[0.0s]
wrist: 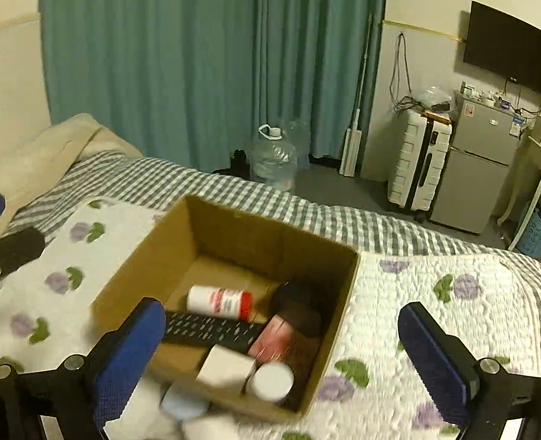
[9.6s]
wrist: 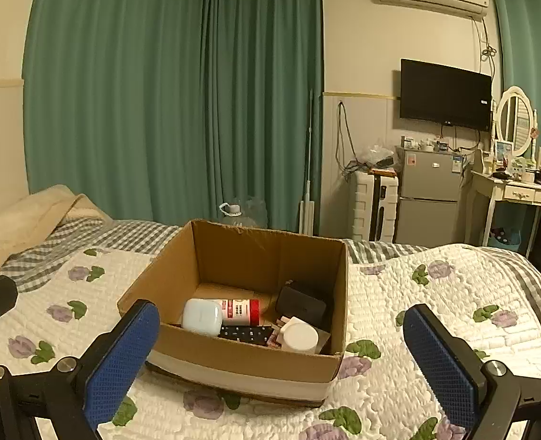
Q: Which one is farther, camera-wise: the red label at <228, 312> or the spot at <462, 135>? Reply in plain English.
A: The spot at <462, 135> is farther.
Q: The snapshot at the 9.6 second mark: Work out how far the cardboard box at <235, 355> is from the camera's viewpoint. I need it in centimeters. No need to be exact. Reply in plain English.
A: Depth: 23 cm.
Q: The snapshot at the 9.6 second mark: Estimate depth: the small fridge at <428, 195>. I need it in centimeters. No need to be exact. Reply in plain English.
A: Maybe 160 cm.
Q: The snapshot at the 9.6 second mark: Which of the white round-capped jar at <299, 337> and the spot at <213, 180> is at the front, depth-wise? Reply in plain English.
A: The white round-capped jar at <299, 337>.
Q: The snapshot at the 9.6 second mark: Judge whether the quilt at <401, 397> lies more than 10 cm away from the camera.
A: Yes.
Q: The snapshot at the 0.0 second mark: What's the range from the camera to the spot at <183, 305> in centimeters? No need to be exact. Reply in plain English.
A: The spot at <183, 305> sits about 36 cm away.
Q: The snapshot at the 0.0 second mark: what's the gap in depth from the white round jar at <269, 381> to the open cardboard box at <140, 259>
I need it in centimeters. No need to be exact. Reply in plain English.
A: Something like 8 cm.
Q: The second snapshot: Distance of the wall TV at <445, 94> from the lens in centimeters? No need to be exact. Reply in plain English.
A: I'd estimate 164 cm.
